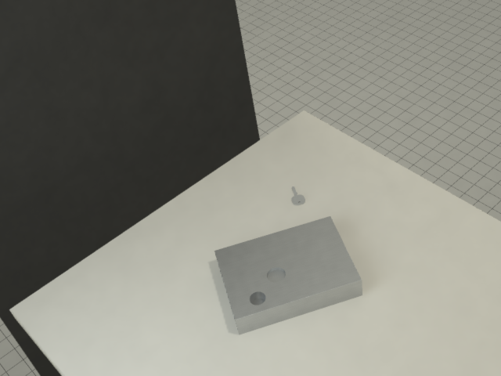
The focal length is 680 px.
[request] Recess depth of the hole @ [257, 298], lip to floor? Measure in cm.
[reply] 1.8
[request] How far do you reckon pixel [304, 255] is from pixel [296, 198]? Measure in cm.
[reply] 17.8
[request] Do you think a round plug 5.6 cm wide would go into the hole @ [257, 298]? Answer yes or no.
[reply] no
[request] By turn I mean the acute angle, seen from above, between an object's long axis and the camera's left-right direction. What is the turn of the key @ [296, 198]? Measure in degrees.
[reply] 77
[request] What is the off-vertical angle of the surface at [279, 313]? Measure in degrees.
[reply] 0
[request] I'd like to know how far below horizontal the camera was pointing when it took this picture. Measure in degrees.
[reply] 43
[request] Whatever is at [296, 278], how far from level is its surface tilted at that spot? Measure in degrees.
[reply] 0
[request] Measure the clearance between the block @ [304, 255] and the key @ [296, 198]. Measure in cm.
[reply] 8.5
